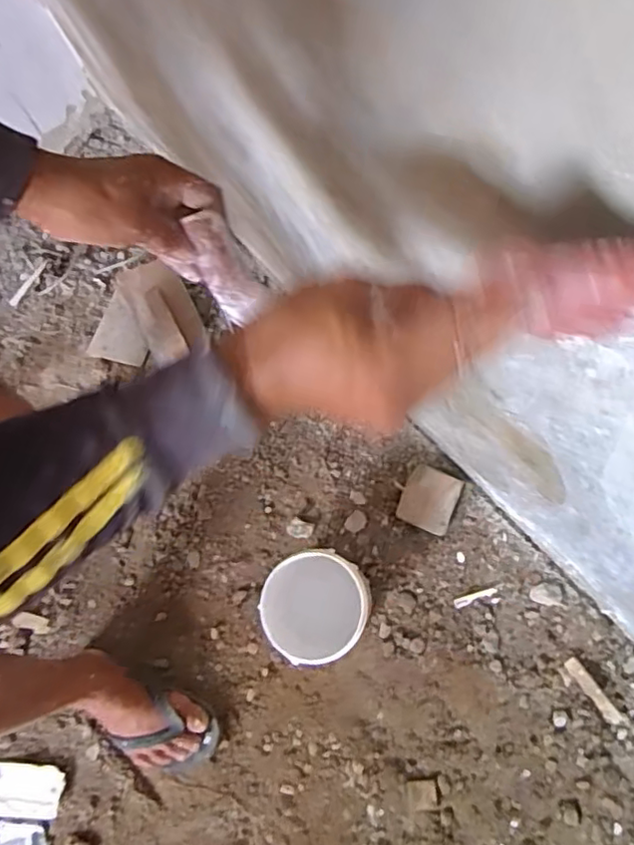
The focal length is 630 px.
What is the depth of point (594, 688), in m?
0.96
